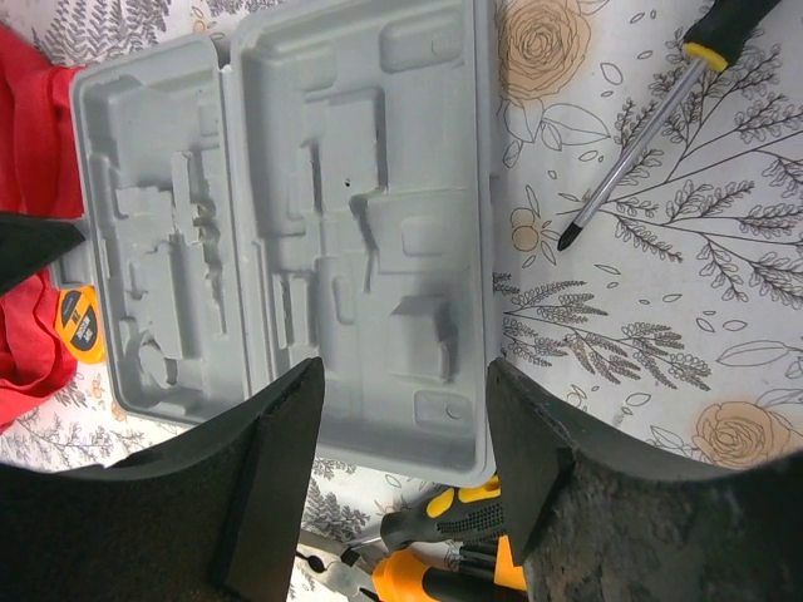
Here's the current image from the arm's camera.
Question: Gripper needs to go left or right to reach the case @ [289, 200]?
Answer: left

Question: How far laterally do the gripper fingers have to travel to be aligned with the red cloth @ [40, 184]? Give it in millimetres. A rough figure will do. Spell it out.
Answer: left by two hundred thirty-four millimetres

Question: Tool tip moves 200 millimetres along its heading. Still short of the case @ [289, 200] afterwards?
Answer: nope

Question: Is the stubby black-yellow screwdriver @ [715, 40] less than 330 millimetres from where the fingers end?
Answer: yep

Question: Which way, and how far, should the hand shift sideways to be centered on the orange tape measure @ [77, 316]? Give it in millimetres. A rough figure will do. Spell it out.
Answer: left by two hundred fourteen millimetres

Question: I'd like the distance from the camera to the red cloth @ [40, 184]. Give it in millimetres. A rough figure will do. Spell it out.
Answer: three hundred eleven millimetres

